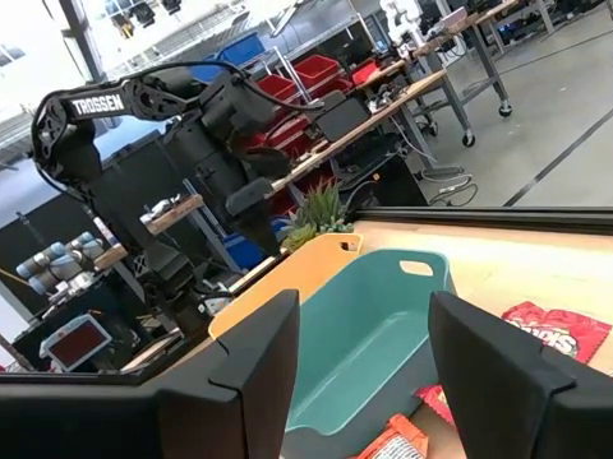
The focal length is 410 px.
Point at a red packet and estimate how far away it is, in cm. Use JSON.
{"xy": [568, 330], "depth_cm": 30.6}
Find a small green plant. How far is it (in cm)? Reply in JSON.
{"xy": [318, 217], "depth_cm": 68.7}
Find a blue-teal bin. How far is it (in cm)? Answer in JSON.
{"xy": [364, 357], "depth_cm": 42.3}
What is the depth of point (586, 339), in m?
0.292
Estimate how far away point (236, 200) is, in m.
0.471
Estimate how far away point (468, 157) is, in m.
3.629
